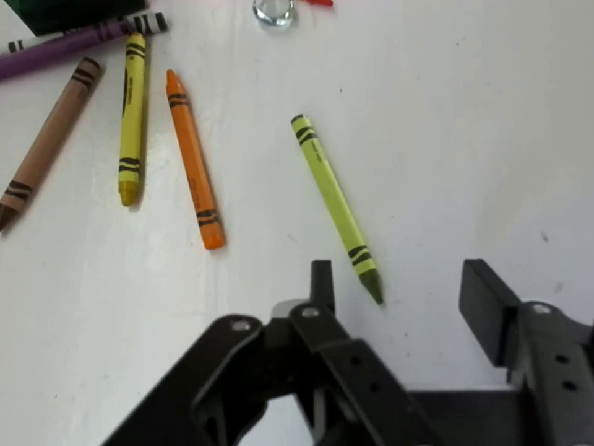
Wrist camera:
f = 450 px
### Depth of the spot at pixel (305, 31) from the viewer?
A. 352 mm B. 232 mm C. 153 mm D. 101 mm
B.

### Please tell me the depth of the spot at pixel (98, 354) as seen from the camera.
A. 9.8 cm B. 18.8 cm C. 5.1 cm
B.

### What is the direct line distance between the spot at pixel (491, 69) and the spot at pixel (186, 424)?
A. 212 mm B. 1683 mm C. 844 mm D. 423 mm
A.

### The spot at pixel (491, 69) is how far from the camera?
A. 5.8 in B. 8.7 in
B.

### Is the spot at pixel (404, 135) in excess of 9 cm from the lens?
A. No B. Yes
B.

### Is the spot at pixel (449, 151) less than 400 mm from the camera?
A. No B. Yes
B.

